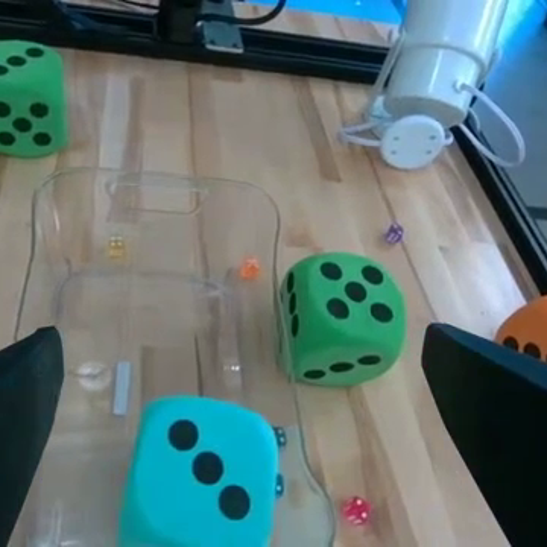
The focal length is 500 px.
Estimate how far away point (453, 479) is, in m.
0.369
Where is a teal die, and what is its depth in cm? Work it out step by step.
Position in the image: (201, 485)
Opposite edges: (129, 471), (277, 471)
Size in the image = 277 - 129 = 148 px
True size ≈ 7.8 cm
Distance from the camera = focal length × true size / size in the image = 500 × 7.8 / 148 = 26.4 cm
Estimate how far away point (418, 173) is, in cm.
58.3
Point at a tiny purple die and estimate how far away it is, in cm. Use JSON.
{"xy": [392, 236], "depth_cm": 50.6}
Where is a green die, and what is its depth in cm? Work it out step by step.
Position in the image: (18, 67)
Opposite edges: (17, 42), (22, 156)
Size in the image = √((22 - 17)² + (156 - 42)²) = 114 px
True size ≈ 10.3 cm
Distance from the camera = focal length × true size / size in the image = 500 × 10.3 / 114 = 45.2 cm
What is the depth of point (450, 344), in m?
0.098
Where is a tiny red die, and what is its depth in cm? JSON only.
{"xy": [356, 509], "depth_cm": 33.5}
